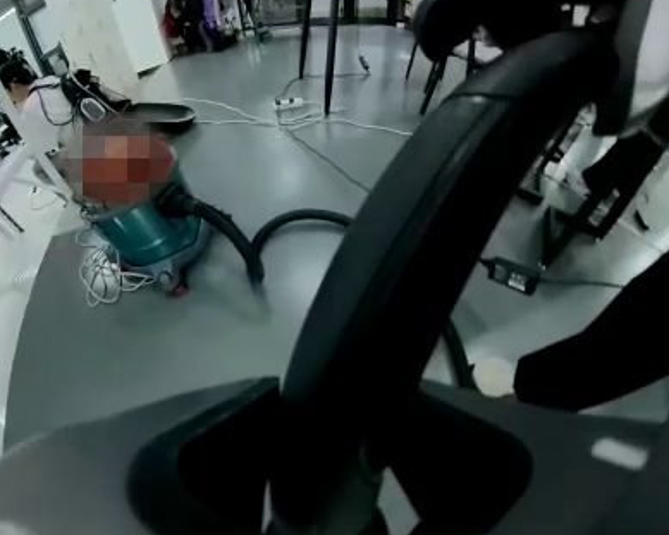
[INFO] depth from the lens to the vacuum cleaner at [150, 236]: 0.62 m
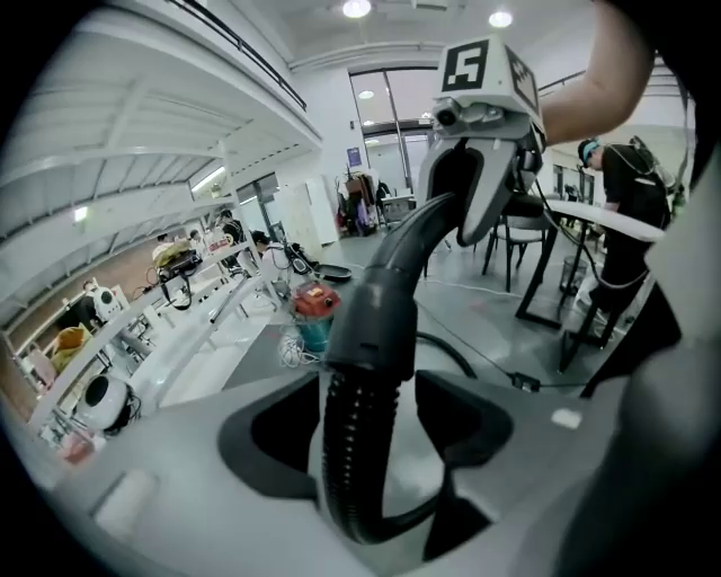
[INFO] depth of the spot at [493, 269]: 1.52 m
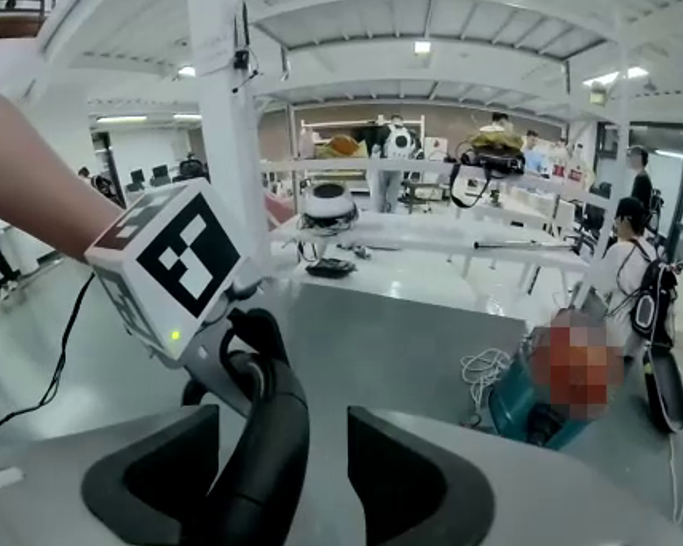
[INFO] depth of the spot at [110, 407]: 0.59 m
